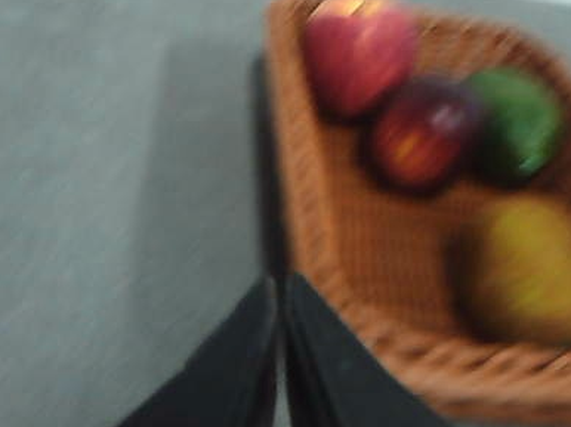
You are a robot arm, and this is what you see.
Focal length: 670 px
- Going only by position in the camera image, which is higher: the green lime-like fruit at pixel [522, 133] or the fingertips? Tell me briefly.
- In the camera image, the green lime-like fruit at pixel [522, 133] appears higher than the fingertips.
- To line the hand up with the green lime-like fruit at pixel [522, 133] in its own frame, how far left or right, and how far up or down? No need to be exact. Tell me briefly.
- Go 0.13 m right and 0.06 m down.
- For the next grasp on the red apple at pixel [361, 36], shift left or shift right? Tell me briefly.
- Confirmed: right.
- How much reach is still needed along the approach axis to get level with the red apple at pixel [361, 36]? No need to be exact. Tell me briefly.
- Estimated 0.27 m.
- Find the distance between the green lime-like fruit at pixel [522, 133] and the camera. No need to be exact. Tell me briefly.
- It's 0.37 m away.
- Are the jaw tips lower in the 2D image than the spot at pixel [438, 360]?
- No.
